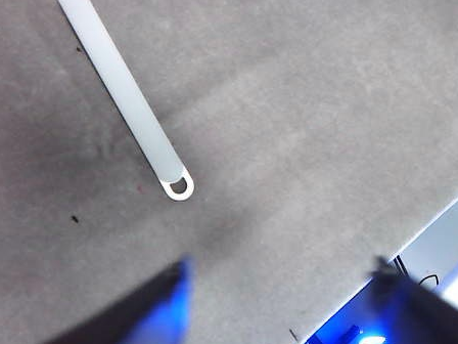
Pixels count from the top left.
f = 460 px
[request] Check whether the grey brush handle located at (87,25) sits less than 59 centimeters away from the jaw tips. Yes or no?
[reply] yes
